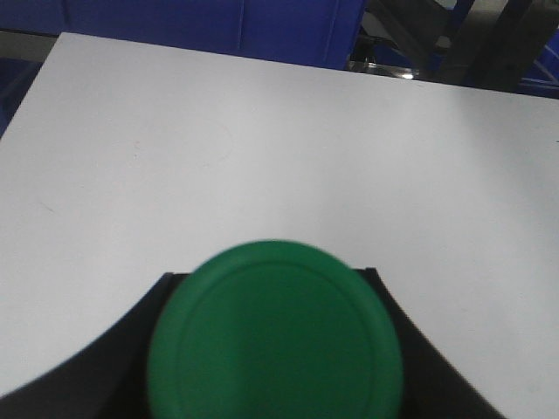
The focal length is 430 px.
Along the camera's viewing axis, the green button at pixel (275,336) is 3 inches out.
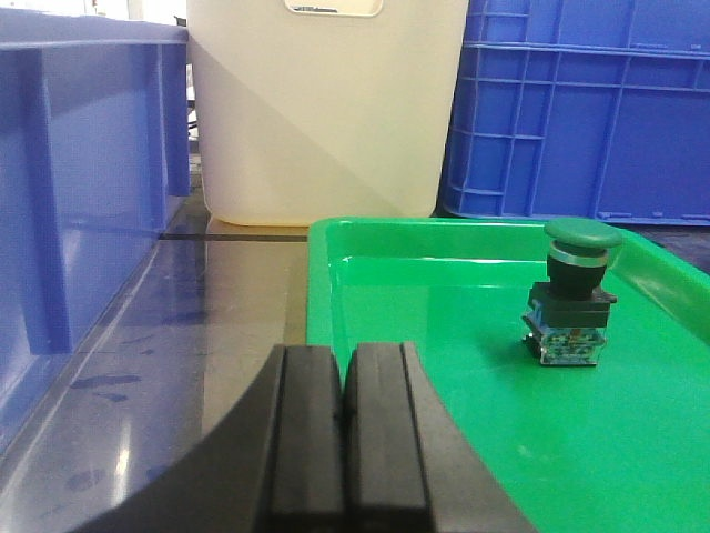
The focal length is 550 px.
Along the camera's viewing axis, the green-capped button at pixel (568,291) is 11 inches out.
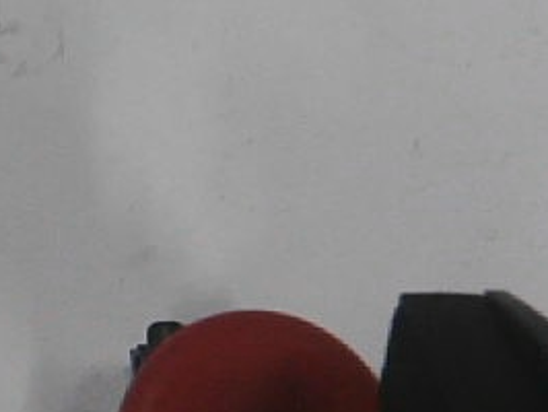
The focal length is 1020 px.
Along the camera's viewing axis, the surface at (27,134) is 8 inches out.
